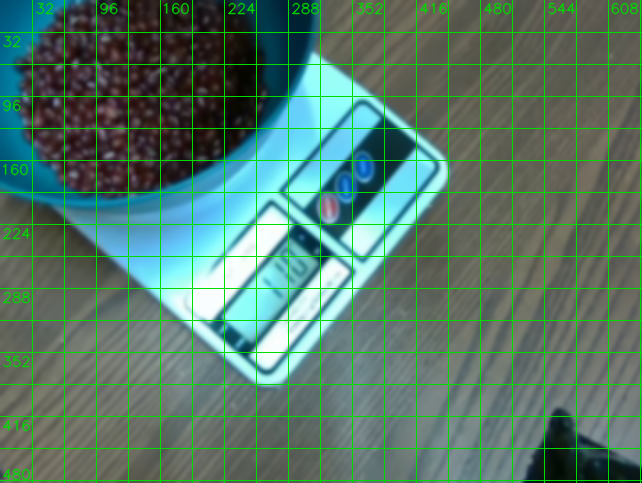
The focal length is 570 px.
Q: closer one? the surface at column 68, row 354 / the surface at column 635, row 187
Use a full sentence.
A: From the camera's viewpoint, the closer of the surface at column 68, row 354 and the surface at column 635, row 187 is the surface at column 68, row 354.
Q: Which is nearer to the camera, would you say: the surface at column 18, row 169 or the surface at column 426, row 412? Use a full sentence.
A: Of the surface at column 18, row 169 and the surface at column 426, row 412, the shallower in depth is the surface at column 18, row 169.
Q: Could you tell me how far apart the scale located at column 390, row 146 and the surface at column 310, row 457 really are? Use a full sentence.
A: The vector from the scale located at column 390, row 146 to the surface at column 310, row 457 has a length of 16.2 centimetres.
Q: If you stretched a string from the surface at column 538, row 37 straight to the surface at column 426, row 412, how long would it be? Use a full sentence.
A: The surface at column 426, row 412 lies at a distance from the surface at column 538, row 37 of about 22.4 centimetres.
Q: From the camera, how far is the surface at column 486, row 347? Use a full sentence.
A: The surface at column 486, row 347 sits 29.6 centimetres from the camera.
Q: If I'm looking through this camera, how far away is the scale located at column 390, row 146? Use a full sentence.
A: The z-distance from the camera to the scale located at column 390, row 146 is 30.0 centimetres.
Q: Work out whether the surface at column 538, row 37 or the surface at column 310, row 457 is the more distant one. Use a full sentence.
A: For the surface at column 538, row 37 versus the surface at column 310, row 457, the deeper object is the surface at column 538, row 37.
